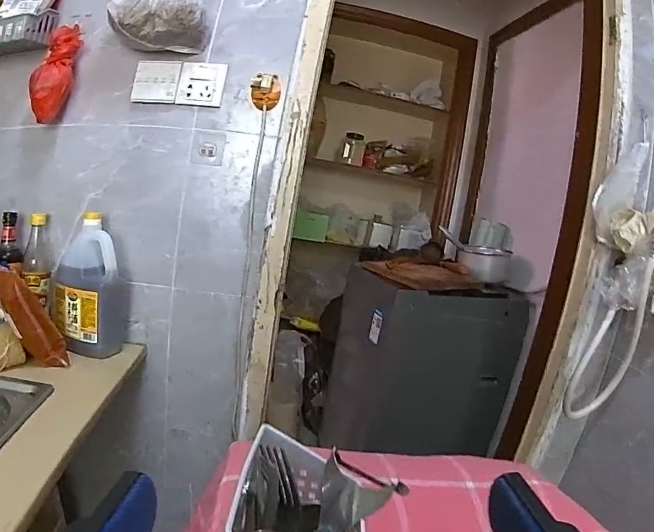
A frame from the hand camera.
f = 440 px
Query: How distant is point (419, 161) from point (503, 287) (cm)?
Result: 93.9
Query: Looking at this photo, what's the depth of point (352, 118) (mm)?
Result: 2113
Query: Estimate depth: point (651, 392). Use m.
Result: 0.737
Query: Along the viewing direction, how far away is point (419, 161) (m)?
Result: 2.124
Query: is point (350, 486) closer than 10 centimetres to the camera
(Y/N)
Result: N
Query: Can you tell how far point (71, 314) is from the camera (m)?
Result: 0.670
